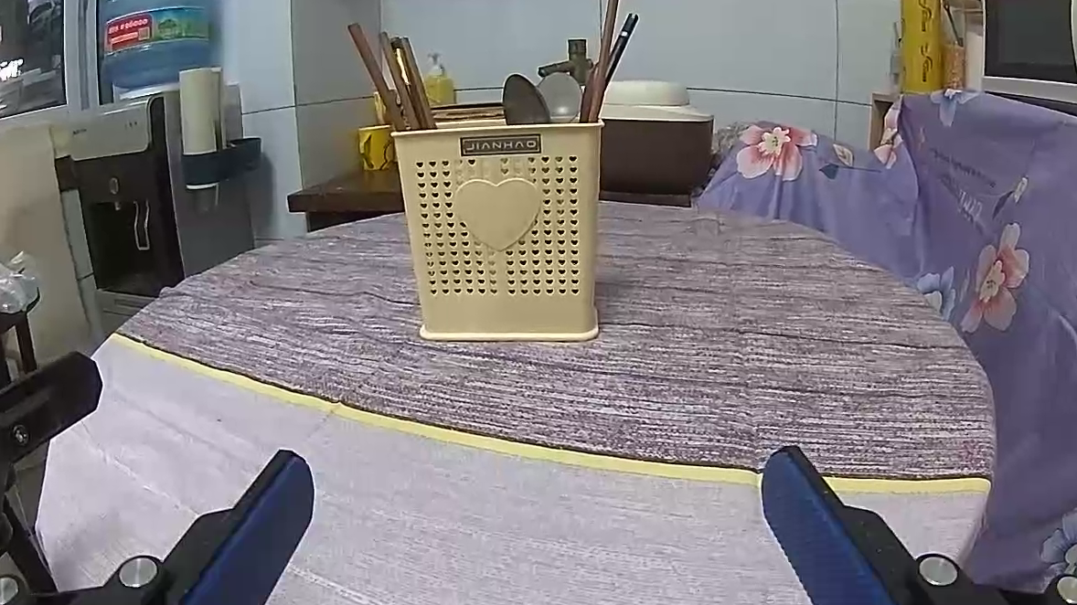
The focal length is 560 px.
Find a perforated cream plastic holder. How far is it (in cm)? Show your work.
Position in the image: (509, 234)
Edges: (409, 235), (595, 231)
Size in pixels = sqrt((595 - 409)**2 + (235 - 231)**2) = 186 px
Actual size ~ 12.8 cm
Distance = focal length * actual size / size in pixels = 560 * 12.8 / 186 = 38.5 cm
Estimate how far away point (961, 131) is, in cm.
73.7
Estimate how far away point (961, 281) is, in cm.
70.3
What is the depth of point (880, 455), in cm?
25.1
